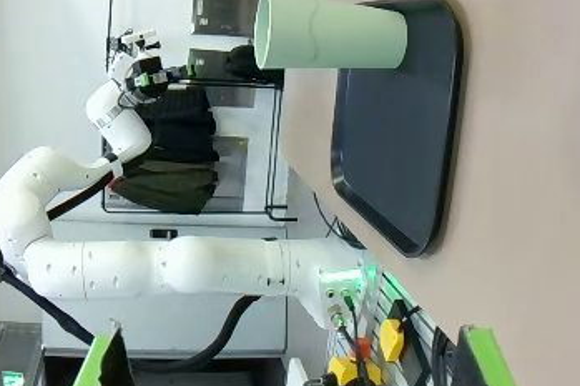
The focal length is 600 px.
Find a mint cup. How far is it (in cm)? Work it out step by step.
Pixel: (304, 32)
Opposite edges: (255, 29), (406, 29)
Size in pixels = 406 - 255 = 151 px
Real size ≈ 16.7 cm
Depth = focal length × real size / size in pixels = 600 × 16.7 / 151 = 66.4 cm
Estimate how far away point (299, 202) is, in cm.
435.4
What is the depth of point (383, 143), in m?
0.702
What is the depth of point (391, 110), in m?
0.682
